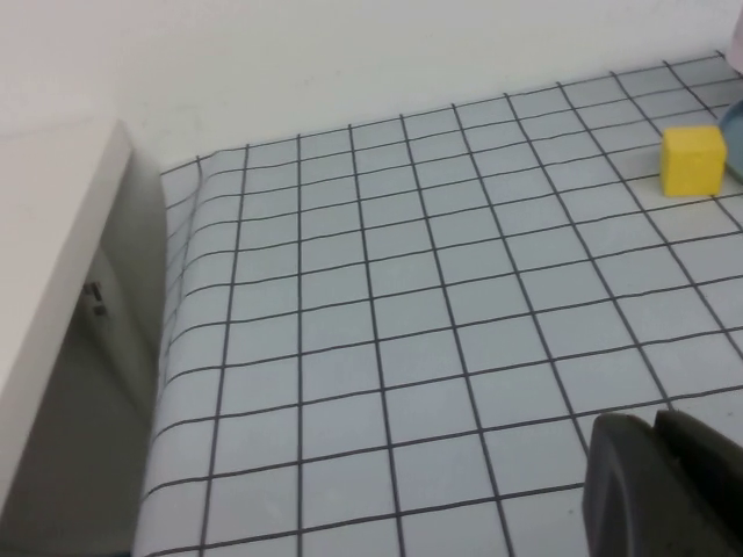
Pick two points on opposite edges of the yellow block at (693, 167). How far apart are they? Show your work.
True size: about 4.9 cm
Edges: (693, 127), (693, 194)
Size in the image = 194 - 127 = 67 px
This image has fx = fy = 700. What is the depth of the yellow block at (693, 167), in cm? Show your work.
Distance = focal length * true size / size in the image = 700 * 4.9 / 67 = 51.2 cm
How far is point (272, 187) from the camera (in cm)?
62.6
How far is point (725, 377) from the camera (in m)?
0.39
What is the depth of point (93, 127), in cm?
65.5
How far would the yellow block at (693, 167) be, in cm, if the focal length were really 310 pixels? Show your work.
Distance = focal length * true size / size in the image = 310 * 4.9 / 67 = 22.7 cm
